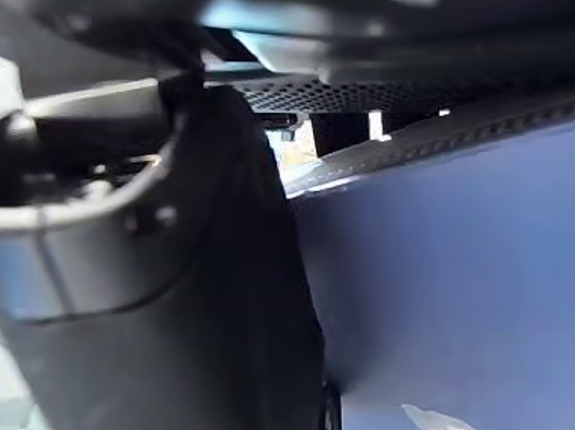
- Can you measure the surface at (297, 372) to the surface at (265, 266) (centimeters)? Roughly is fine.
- Close to 2 cm.
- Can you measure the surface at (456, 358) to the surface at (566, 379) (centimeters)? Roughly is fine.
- Close to 2 cm.
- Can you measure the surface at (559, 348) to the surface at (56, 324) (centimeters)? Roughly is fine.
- Close to 8 cm.
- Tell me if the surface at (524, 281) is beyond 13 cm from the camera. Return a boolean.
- False
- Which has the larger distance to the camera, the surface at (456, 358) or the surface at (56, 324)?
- The more distant is the surface at (456, 358).
